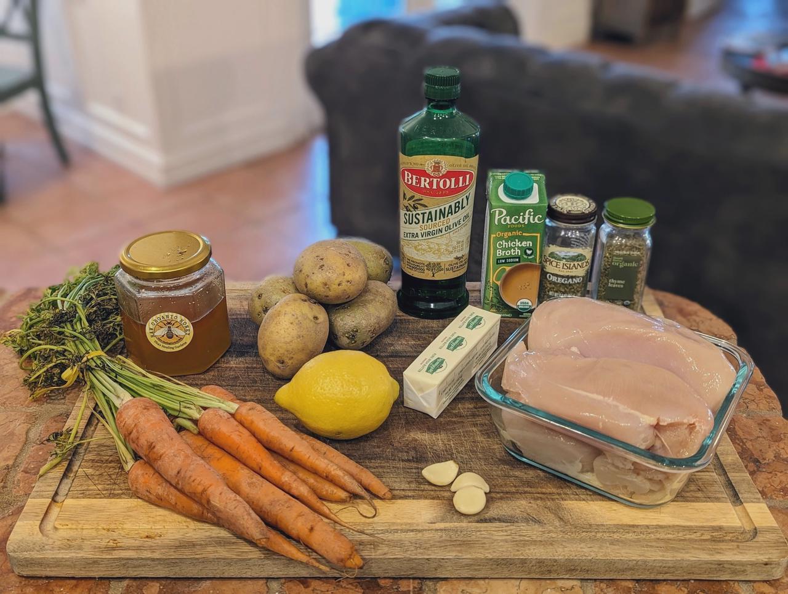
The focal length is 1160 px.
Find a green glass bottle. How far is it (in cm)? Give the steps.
Position in the image: (435, 199)
Edge pixels: (430, 317), (442, 66)
Apparent size = sqrt((442 - 430)**2 + (317 - 66)**2) = 251 px
Actual size ~ 23.2 cm
Depth = focal length * actual size / apparent size = 1160 * 23.2 / 251 = 107.2 cm
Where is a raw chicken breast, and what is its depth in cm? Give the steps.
Position in the image: (611, 397)
Edge pixels: (504, 366), (711, 427)
Apparent size = sqrt((711 - 504)**2 + (427 - 366)**2) = 216 px
Actual size ~ 16.9 cm
Depth = focal length * actual size / apparent size = 1160 * 16.9 / 216 = 90.8 cm
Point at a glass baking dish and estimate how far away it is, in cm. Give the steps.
Position in the image: (596, 447)
Edge pixels: (495, 424), (715, 450)
Apparent size = sqrt((715 - 495)**2 + (450 - 424)**2) = 222 px
Actual size ~ 17.5 cm
Depth = focal length * actual size / apparent size = 1160 * 17.5 / 222 = 91.4 cm
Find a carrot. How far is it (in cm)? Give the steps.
Position in the image: (196, 475)
Edge pixels: (118, 408), (326, 569)
Apparent size = sqrt((326 - 118)**2 + (569 - 408)**2) = 263 px
Actual size ~ 20.9 cm
Depth = focal length * actual size / apparent size = 1160 * 20.9 / 263 = 92.2 cm
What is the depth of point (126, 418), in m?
0.952
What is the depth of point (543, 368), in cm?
93.7
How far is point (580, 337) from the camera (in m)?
0.979
